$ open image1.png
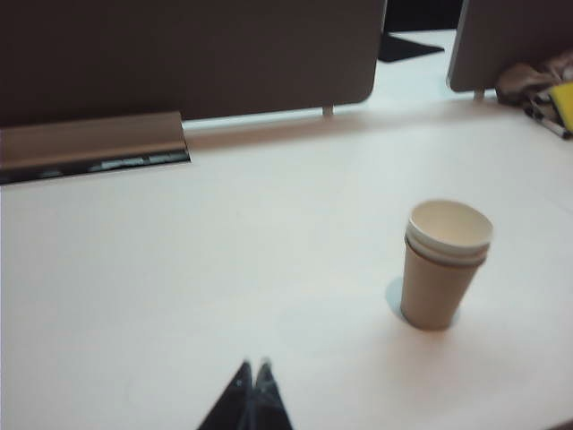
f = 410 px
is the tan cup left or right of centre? right
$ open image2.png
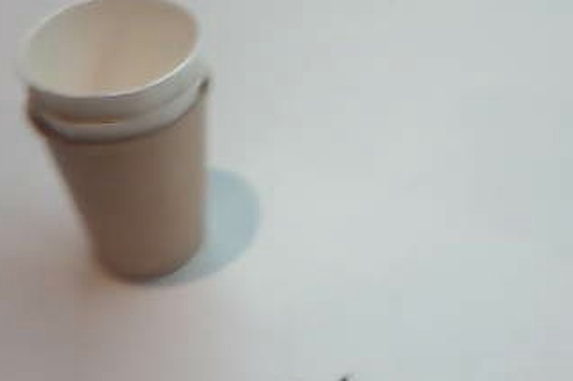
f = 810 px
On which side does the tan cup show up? left
